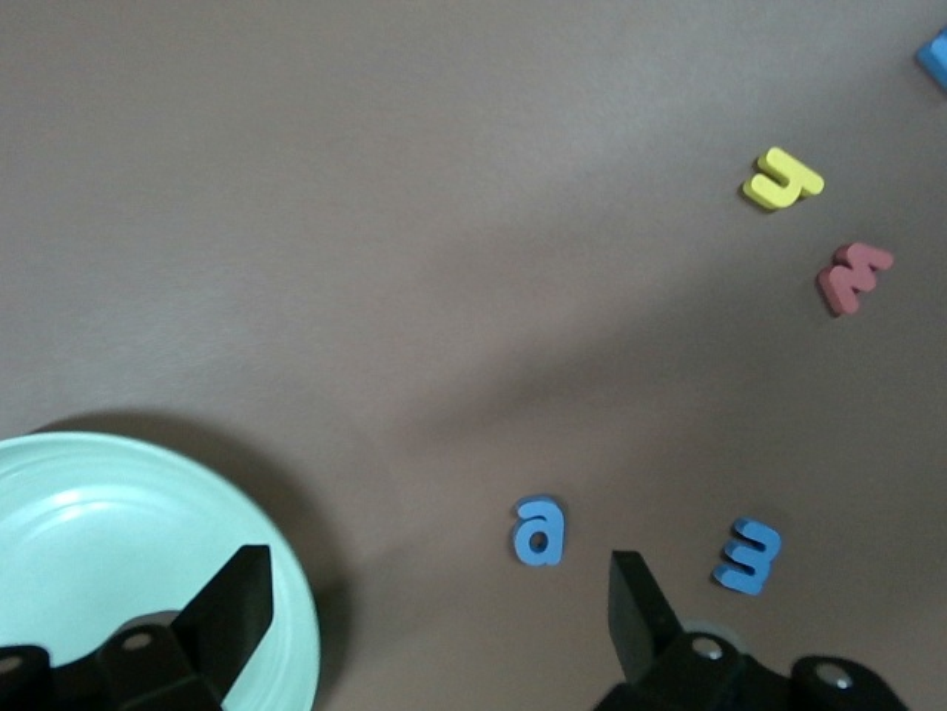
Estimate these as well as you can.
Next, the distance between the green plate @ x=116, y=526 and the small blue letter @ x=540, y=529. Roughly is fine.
198 millimeters or so.
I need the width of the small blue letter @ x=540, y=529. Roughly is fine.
25 millimeters or so.
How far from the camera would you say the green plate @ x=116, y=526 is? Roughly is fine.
261 millimeters.
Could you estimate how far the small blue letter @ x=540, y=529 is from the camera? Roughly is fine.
I'd estimate 282 millimeters.
